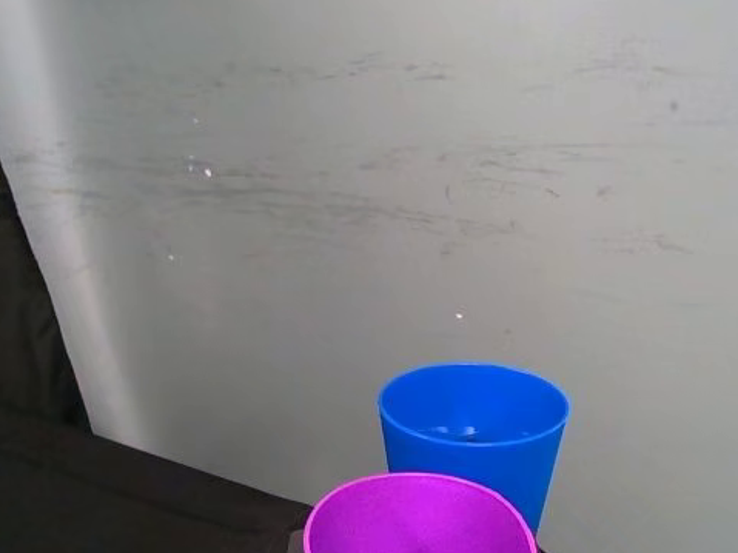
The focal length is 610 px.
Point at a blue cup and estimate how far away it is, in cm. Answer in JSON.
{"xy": [483, 422], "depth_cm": 23.2}
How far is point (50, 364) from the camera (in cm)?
85.5
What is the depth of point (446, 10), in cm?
53.9
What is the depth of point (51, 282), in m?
0.911
